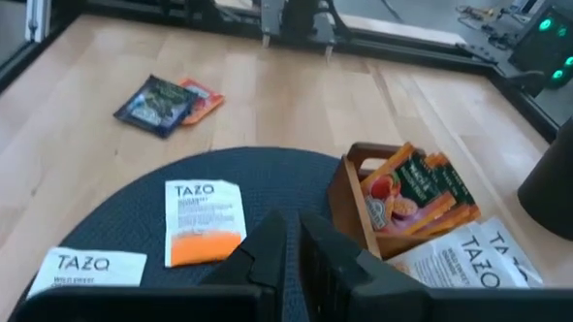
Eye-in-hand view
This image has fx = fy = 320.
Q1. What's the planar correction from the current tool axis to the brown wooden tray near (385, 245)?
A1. Right by 0.082 m, down by 0.080 m

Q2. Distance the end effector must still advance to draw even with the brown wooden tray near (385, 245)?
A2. 0.108 m

